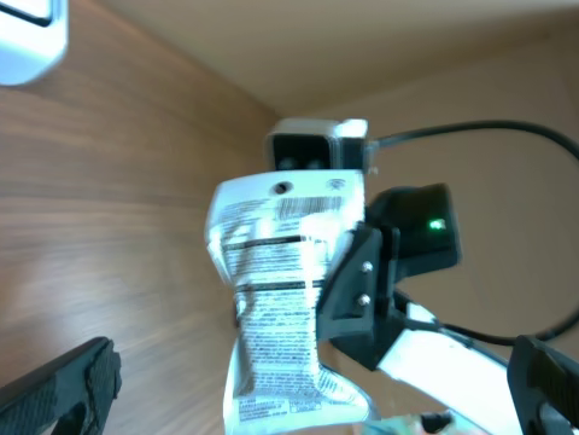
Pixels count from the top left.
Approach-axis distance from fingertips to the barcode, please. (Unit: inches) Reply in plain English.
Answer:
Approximately 4.0 inches.
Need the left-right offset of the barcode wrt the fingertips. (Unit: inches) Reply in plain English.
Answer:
Something like 0.3 inches left.
